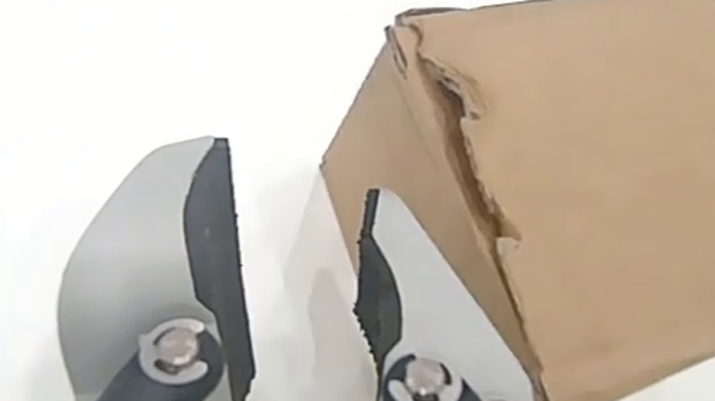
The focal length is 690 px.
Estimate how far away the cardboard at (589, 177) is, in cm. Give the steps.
Real size: about 7.7 cm
Endpoints: (509, 5), (679, 370)
Size in pixels = sqrt((679 - 509)^2 + (370 - 5)^2) = 403 px
Distance from the camera = focal length * real size / size in pixels = 690 * 7.7 / 403 = 13.2 cm
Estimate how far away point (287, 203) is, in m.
0.204
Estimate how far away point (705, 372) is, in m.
0.214
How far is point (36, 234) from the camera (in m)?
0.186
